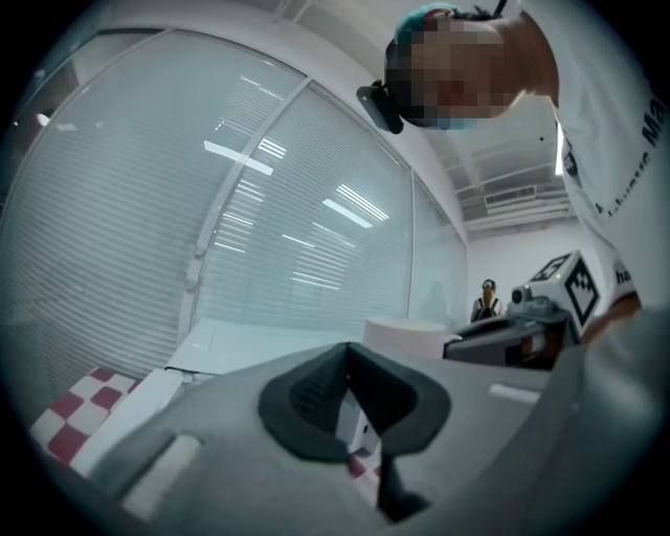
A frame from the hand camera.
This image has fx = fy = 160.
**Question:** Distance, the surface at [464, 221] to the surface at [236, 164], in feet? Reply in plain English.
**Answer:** Around 13.6 ft.

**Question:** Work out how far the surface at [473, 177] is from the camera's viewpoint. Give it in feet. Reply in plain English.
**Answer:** About 7.5 ft from the camera.

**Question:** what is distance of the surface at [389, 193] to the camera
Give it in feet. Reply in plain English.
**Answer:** I'd say 3.8 ft.

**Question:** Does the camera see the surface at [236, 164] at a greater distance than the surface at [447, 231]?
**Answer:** no

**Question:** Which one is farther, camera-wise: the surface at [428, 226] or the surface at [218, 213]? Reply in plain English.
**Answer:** The surface at [428, 226] is deeper.

